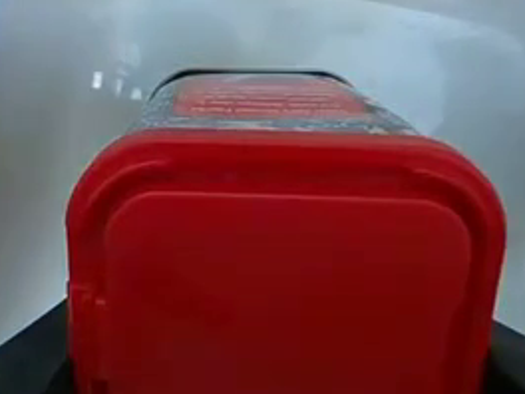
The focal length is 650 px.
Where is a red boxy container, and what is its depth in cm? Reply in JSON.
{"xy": [287, 229], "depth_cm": 6.7}
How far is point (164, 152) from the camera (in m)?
0.07
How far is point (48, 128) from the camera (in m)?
0.17
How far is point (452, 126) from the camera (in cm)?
18.1
